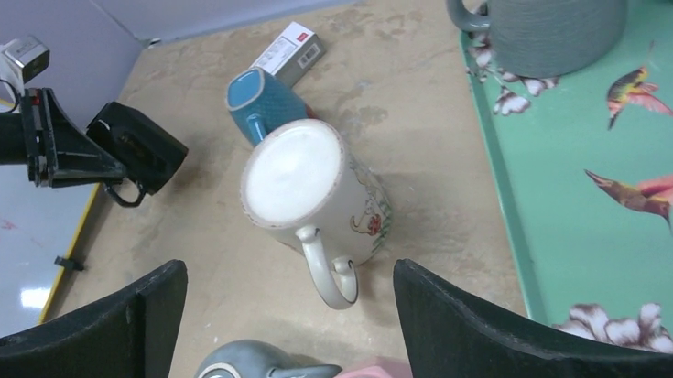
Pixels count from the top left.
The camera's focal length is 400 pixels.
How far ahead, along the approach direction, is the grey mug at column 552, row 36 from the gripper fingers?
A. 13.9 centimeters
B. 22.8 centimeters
B
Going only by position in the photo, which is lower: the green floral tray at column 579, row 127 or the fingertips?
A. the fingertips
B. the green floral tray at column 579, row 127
A
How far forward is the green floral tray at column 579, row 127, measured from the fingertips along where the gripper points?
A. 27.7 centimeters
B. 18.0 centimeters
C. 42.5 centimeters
B
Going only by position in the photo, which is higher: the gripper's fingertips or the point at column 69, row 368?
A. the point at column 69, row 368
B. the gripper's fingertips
B
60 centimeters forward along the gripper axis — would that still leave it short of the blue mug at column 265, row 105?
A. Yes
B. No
B
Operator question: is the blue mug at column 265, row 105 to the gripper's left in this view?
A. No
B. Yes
B
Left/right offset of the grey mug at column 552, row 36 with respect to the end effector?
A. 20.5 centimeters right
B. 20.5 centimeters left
A
